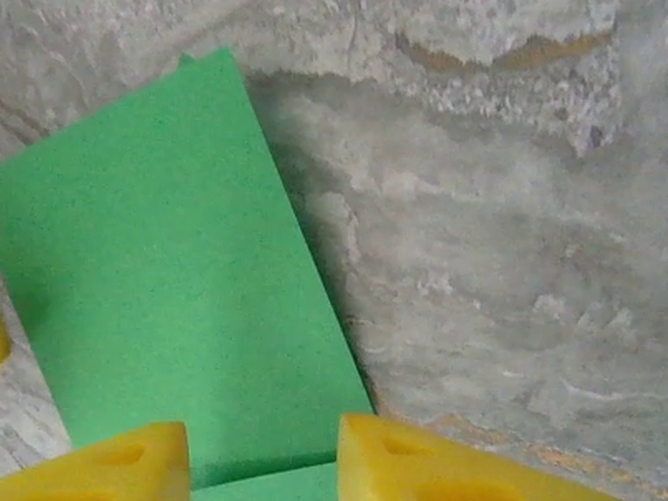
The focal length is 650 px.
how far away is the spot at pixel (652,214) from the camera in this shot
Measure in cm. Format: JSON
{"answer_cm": 11}
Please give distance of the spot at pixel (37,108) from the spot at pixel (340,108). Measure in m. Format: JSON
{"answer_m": 0.13}
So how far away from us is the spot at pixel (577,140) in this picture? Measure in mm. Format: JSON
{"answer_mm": 113}
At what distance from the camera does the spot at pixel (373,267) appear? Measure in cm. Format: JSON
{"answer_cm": 14}
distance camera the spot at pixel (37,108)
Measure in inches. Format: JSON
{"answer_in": 8}
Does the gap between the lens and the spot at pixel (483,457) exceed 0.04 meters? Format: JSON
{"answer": true}
